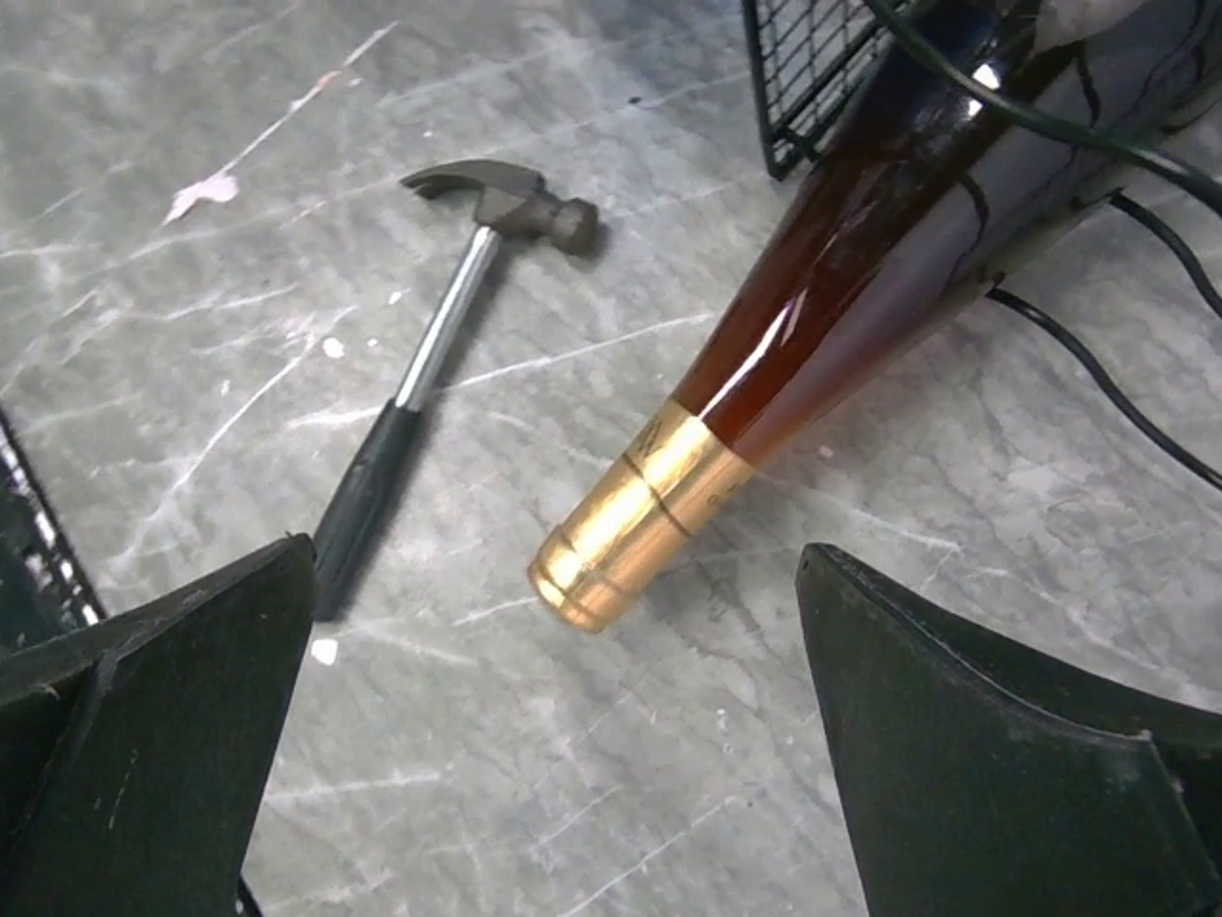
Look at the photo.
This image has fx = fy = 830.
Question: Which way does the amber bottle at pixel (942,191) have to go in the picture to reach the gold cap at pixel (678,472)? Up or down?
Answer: down

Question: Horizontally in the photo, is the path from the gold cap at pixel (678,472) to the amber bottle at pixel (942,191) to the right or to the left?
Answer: right

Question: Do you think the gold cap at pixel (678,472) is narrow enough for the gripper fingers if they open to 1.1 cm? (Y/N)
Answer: N

